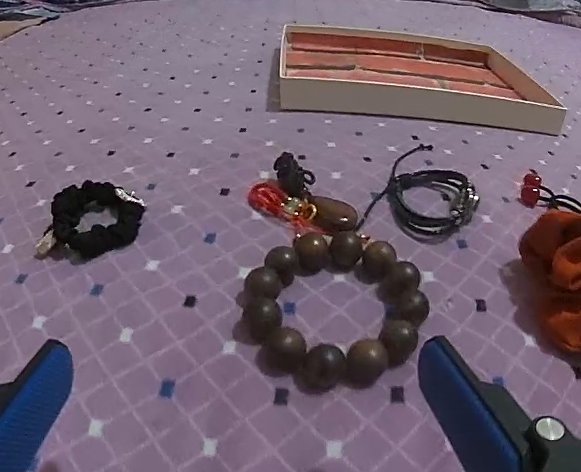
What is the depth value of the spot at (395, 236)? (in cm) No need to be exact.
26

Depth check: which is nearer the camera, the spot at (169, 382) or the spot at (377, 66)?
spot at (169, 382)

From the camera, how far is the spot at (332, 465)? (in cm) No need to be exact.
16

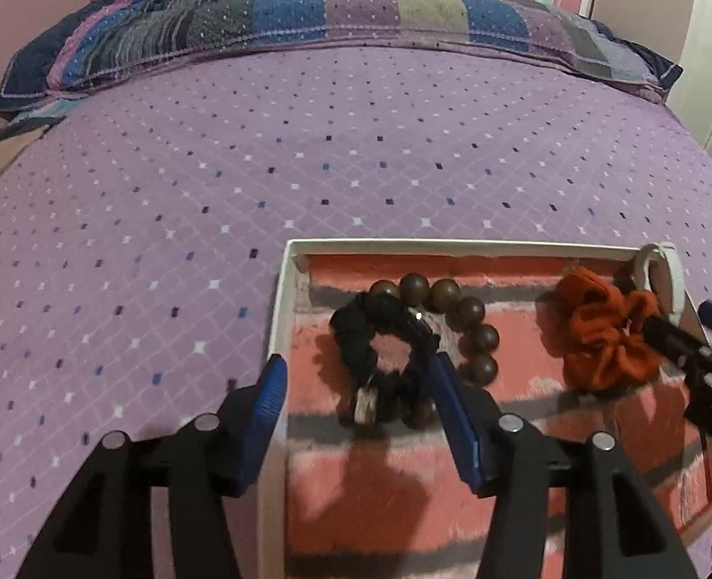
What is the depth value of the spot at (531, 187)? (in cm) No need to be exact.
29

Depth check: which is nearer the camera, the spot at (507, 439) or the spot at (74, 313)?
spot at (507, 439)

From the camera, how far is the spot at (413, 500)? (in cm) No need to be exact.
14

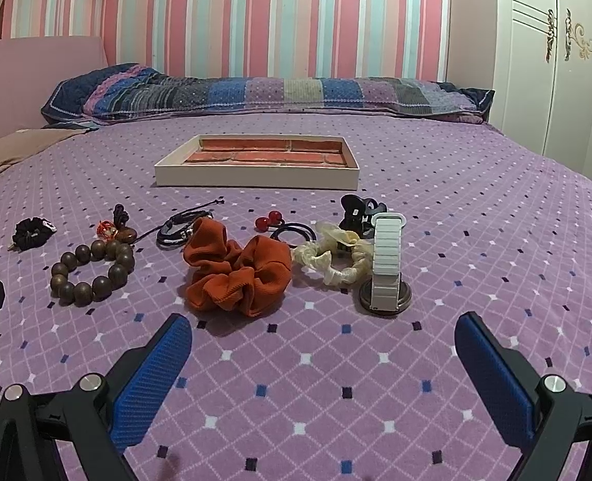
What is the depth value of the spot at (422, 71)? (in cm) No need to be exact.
169

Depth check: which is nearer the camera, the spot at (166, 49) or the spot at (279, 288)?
spot at (279, 288)

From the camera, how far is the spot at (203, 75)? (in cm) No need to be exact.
175

